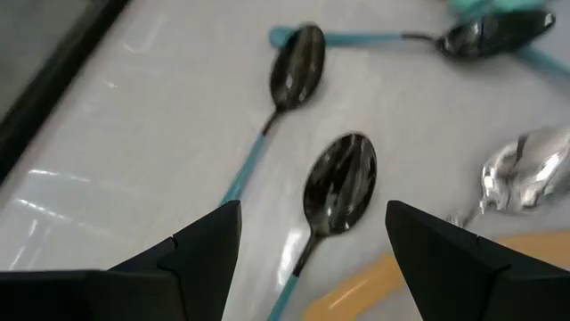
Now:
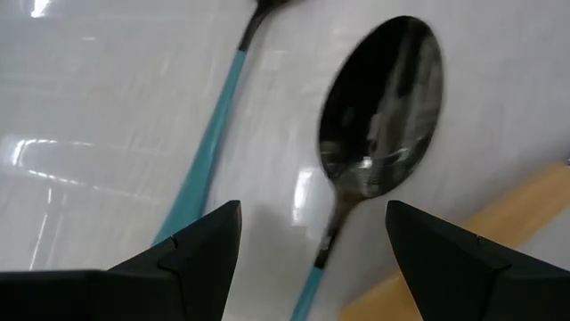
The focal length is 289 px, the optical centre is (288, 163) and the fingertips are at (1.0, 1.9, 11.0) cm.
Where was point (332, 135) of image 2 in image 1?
[312, 195]
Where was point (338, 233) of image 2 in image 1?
[309, 256]
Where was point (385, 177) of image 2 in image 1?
[340, 223]
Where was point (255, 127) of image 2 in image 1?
[264, 184]
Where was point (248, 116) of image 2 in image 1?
[260, 177]
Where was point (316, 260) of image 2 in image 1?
[294, 271]
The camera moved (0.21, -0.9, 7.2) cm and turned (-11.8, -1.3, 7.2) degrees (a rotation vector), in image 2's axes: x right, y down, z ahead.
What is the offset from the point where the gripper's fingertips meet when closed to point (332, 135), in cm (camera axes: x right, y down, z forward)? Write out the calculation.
Match in image 1: (312, 195)
Lens distortion: small
Corrected for the turn = (312, 195) rotated by (11.8, 1.3, -7.2) degrees = (319, 132)
Shift in x = 319 - 332 = -13 px
Pixels from centre = 319 - 288 = 31 px
Depth = (focal length × move right - pixels from centre × move ahead) / shift = (289 × 0.21 - 31 × 7.2) / (-13) = (60.69 - 223.2) / (-13) = -162.51 / (-13) = 12.5 cm
Right of the camera = (x - centre x) × depth / focal length = (332 - 288) × 12.5 / 289 = 1.9 cm
Down from the camera = (y - centre y) × depth / focal length = (135 - 163) × 12.5 / 289 = -1.2 cm
From the fingertips = (right, down, depth) - fingertips = (1.9, -1.2, 12.5) - (1.0, 1.9, 11.0) = (0.9, -3.1, 1.5) cm
Between the fingers? no
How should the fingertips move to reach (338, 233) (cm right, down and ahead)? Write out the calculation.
Match in image 1: (309, 256)
Lens distortion: small
Corrected for the turn = (309, 256) rotated by (11.8, 1.3, -7.2) degrees = (322, 190)
Shift in y = 190 - 233 = -43 px
Pixels from centre = 190 - 163 = 27 px
Depth = (focal length × move down - pixels from centre × move ahead) / shift = (289 × (-0.9) - 27 × 7.2) / (-43) = (-260.1 - 194.4) / (-43) = -454.5 / (-43) = 10.6 cm
Right of the camera = (x - centre x) × depth / focal length = (338 - 288) × 10.6 / 289 = 1.8 cm
Down from the camera = (y - centre y) × depth / focal length = (233 - 163) × 10.6 / 289 = 2.6 cm
From the fingertips = (right, down, depth) - fingertips = (1.8, 2.6, 10.6) - (1.0, 1.9, 11.0) = (0.8, 0.7, -0.4) cm
Between the fingers? yes
